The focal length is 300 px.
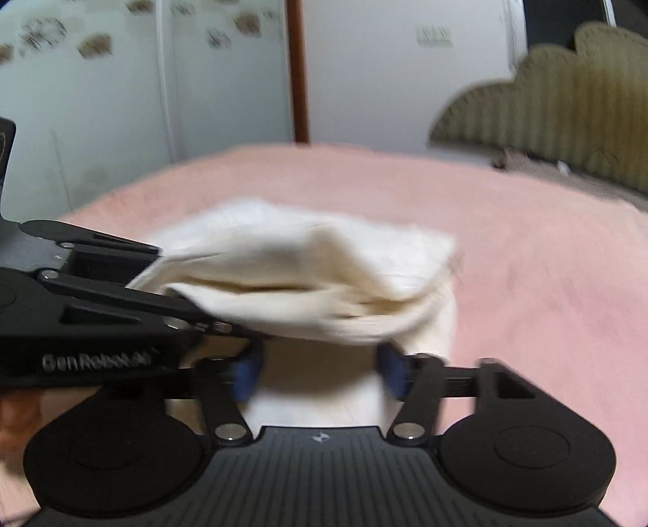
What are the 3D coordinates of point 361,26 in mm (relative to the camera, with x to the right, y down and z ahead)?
(206, -1255, 1158)

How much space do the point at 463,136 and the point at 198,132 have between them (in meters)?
1.152

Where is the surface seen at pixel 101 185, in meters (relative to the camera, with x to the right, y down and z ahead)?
(-0.753, -0.296, 0.804)

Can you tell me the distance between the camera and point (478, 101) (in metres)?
1.036

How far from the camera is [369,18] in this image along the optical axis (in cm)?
111.2

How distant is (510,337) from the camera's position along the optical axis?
182 millimetres

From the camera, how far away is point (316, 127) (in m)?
1.606

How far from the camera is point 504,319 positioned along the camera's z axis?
0.649 ft

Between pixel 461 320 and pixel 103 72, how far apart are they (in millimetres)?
1178

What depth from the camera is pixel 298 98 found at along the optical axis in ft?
4.972

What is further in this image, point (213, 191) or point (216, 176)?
point (216, 176)

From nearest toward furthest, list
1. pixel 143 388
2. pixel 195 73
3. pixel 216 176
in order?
pixel 143 388 < pixel 216 176 < pixel 195 73

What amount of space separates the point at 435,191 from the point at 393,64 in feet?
3.816

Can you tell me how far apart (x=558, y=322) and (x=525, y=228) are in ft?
0.616

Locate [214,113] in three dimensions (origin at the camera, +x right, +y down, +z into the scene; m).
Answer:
(-0.464, -0.692, 1.132)

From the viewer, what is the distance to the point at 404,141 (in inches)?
53.76

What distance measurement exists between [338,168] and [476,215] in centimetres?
30.4

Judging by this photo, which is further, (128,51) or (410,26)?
(410,26)

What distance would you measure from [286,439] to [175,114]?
1.248 m

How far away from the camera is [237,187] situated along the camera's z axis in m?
0.510

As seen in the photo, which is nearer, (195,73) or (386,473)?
(386,473)

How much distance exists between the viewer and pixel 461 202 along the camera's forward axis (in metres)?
0.409

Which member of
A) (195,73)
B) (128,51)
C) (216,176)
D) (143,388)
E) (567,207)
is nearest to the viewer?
(143,388)
